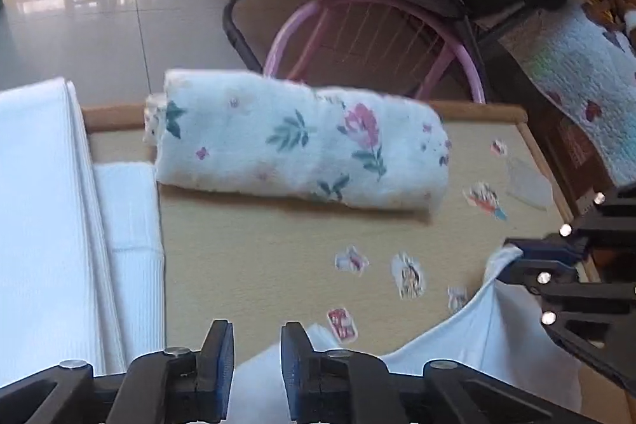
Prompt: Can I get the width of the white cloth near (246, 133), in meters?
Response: It measures about 0.064 meters.

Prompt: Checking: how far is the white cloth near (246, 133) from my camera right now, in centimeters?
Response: Close to 25.3 centimeters.

